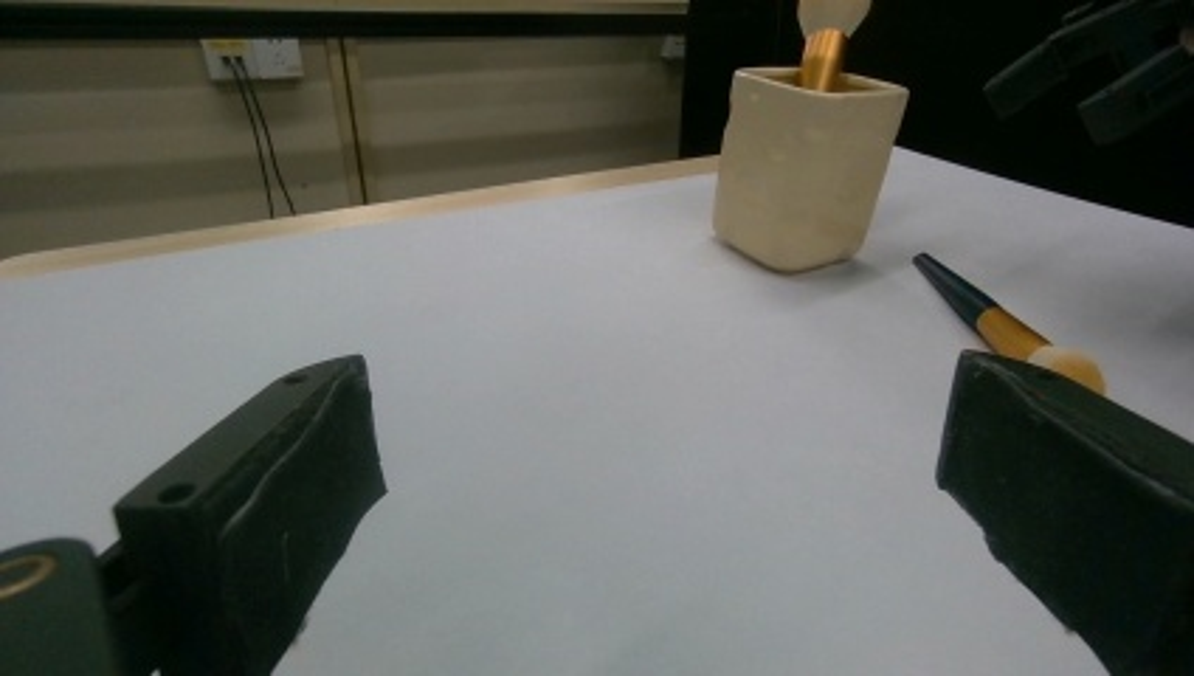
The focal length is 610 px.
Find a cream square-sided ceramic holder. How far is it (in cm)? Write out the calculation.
Location: (809, 139)
Edge pixels: (788, 273), (819, 95)
Size in pixels = sqrt((819 - 788)**2 + (273 - 95)**2) = 181 px
True size ~ 10.3 cm
Depth = focal length * true size / size in pixels = 610 * 10.3 / 181 = 34.7 cm
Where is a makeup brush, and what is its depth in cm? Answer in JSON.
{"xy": [1006, 330], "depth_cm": 30.6}
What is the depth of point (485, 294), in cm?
33.8
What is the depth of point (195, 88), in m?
1.177
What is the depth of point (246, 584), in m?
0.062
